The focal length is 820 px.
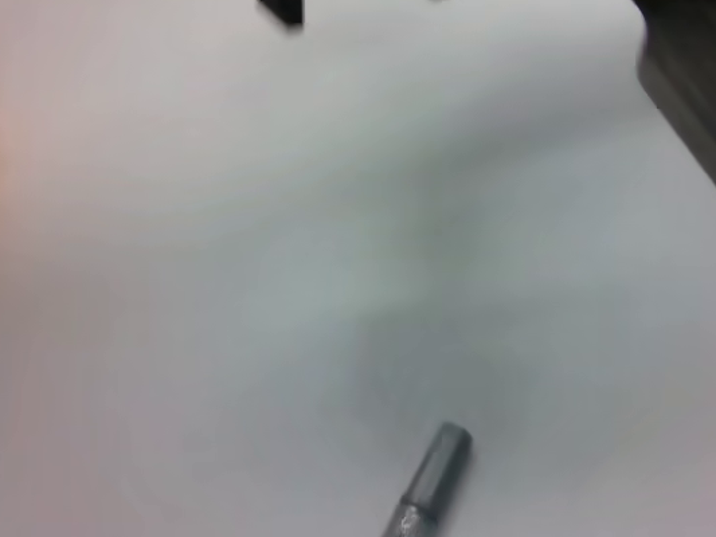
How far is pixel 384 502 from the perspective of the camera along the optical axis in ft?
0.948

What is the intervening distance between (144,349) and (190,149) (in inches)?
5.12

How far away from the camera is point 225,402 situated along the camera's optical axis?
1.077 ft

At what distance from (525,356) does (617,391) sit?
35mm

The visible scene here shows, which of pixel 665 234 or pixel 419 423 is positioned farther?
pixel 665 234

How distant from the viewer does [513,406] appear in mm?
304

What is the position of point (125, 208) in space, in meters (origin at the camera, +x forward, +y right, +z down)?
(0.415, -0.118, -0.030)

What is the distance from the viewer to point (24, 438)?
0.334m

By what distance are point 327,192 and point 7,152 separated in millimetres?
197

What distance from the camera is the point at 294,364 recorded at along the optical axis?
33.4 cm

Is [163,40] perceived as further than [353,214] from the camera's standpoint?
Yes

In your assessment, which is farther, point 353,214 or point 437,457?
point 353,214

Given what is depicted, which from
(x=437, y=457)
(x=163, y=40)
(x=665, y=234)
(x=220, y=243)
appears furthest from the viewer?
(x=163, y=40)

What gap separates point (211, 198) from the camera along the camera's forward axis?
16.13 inches

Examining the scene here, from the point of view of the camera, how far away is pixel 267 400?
0.325 m

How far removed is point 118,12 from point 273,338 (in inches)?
12.09

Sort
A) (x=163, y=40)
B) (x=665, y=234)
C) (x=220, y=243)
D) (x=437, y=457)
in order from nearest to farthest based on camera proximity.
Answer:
(x=437, y=457)
(x=665, y=234)
(x=220, y=243)
(x=163, y=40)

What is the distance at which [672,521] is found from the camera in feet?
0.879

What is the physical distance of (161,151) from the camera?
0.441 m

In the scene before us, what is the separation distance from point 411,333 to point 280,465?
0.244ft

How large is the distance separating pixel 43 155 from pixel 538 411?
309mm

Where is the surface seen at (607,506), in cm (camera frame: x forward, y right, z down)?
(27.4, 8.2, 7.9)

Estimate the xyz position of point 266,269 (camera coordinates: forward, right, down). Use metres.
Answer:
(0.370, -0.041, 0.000)
